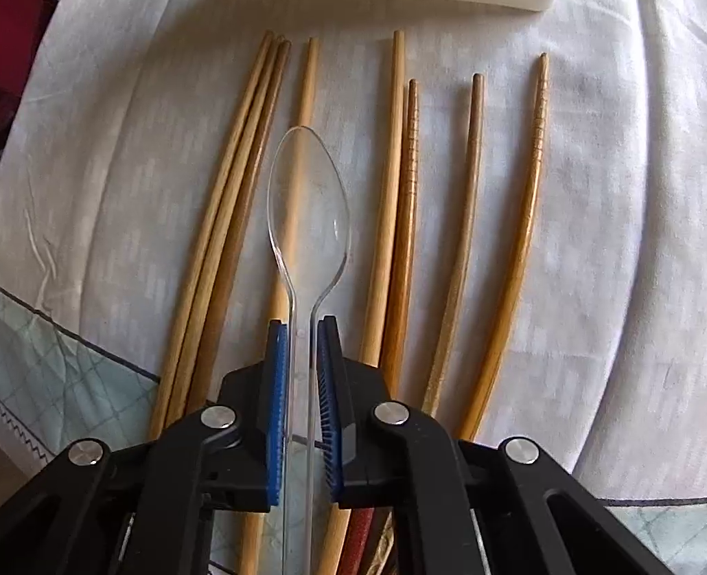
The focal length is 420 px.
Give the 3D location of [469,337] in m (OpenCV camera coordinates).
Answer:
(0.039, 0.017, 0.139)

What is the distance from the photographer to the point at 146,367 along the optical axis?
17.8 centimetres

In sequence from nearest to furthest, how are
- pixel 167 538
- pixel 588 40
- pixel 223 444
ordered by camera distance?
pixel 167 538, pixel 223 444, pixel 588 40

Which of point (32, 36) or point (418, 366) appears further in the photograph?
point (32, 36)

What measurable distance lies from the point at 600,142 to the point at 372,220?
9.0cm

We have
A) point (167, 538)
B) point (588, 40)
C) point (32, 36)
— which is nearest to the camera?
point (167, 538)

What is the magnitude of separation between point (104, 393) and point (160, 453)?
0.494ft

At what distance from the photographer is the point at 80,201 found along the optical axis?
196 mm

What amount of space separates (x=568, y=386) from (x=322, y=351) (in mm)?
86

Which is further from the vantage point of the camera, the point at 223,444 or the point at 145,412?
the point at 145,412

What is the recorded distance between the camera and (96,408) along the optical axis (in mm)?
187

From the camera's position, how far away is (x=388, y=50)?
0.487 ft

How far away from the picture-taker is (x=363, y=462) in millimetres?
77

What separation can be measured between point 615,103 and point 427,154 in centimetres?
7.6

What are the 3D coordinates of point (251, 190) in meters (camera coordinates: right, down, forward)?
(-0.040, -0.038, 0.162)

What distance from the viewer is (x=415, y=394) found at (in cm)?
14.4

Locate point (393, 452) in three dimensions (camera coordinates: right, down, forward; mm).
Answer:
(9, 33, 80)

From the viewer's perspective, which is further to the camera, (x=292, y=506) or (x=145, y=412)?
(x=145, y=412)

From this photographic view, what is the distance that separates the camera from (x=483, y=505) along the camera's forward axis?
0.075 m

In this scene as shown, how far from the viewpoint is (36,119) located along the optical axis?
8.58 inches

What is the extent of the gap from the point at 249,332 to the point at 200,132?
0.093 m

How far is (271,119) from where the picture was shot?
161 millimetres

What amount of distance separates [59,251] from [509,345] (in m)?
0.233
